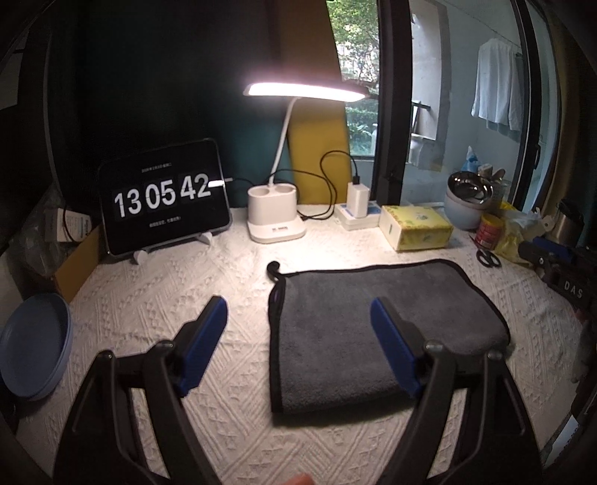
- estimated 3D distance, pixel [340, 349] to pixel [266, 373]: 3 in
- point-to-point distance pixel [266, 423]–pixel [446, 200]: 21 in
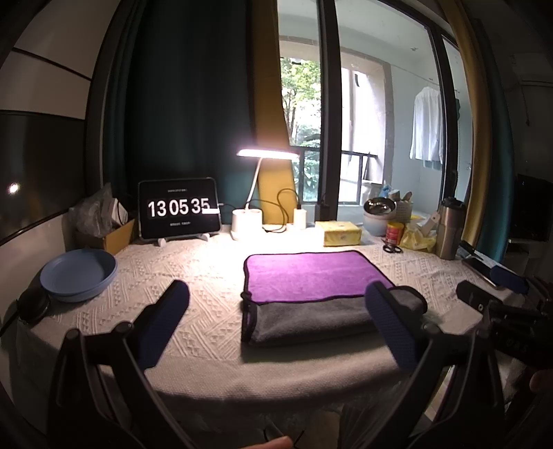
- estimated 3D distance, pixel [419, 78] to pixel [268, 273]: 117 in
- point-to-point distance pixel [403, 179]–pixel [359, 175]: 23 in
